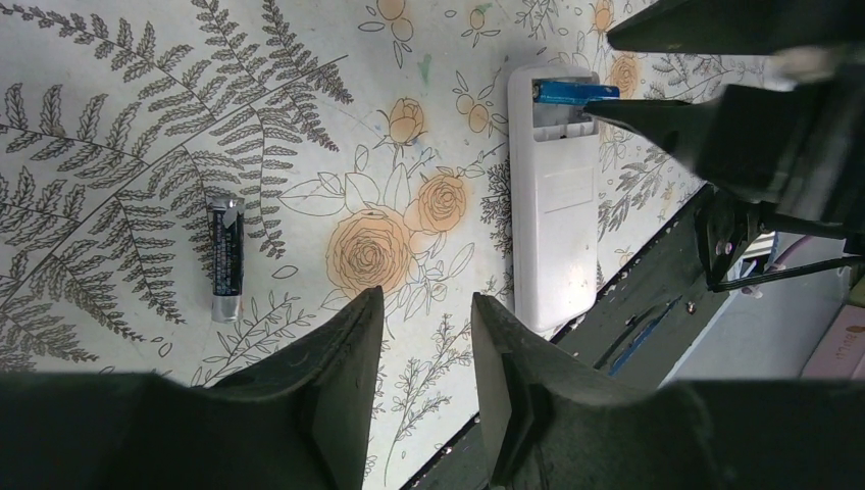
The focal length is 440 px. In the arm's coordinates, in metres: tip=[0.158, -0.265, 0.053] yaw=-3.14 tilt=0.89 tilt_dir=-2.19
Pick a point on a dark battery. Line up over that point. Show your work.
Dark battery: pixel (226, 206)
Where the gripper would land: (368, 277)
Gap right in the picture ≈ -0.054 m
Gap up in the picture ≈ 0.034 m
Picture right, in the arm's axes = (cos(yaw), sin(yaw)) = (cos(-3.14), sin(-3.14)) = (-1.000, -0.002)
Picture up, in the arm's axes = (-sin(yaw), cos(yaw)) = (0.002, -1.000)
Move = gap right × picture right + gap up × picture up = -0.054 × (-1.000, -0.002) + 0.034 × (0.002, -1.000) = (0.054, -0.034) m
New position = tip + move = (0.158, -0.265) + (0.054, -0.034) = (0.212, -0.299) m
Length of the move = √(0.054² + (-0.034)²) = 0.064 m
Lined up before moving (within 0.02 m)? 0.064 ≥ 0.02, so no
